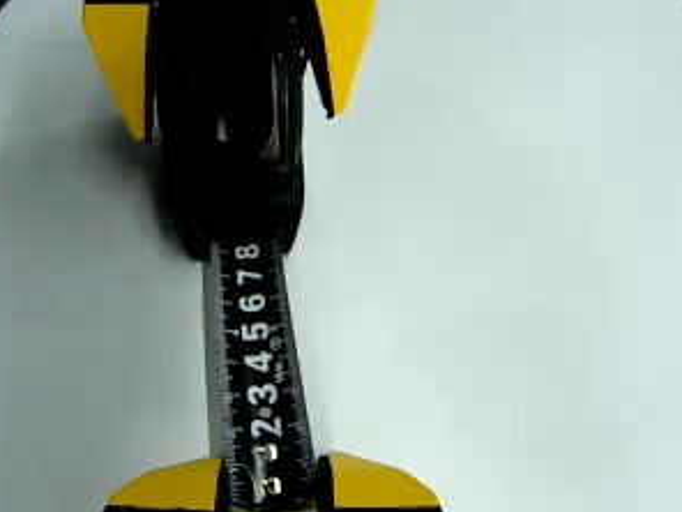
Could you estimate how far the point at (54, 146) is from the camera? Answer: The point at (54, 146) sits about 20.0 cm away.
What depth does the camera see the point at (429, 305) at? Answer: 17.0 cm.
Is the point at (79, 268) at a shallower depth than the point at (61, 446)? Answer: nope
